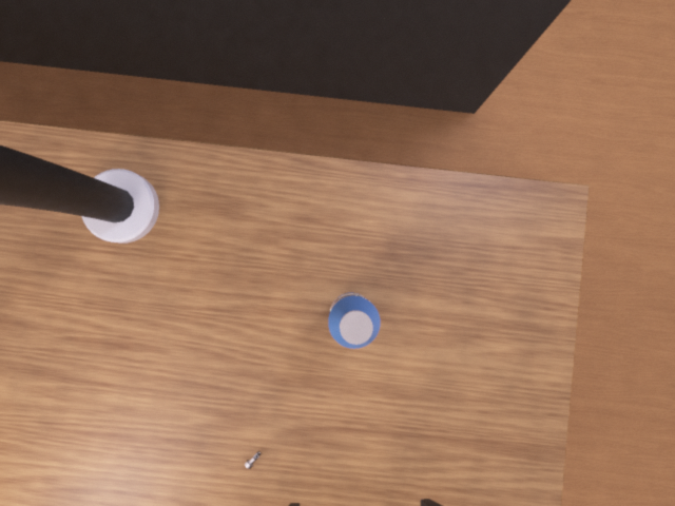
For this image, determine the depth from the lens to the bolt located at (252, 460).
approx. 0.60 m
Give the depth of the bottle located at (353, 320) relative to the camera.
approx. 0.45 m
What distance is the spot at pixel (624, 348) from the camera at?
approx. 1.27 m
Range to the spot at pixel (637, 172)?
approx. 1.30 m
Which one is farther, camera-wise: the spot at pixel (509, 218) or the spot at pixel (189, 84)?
the spot at pixel (189, 84)
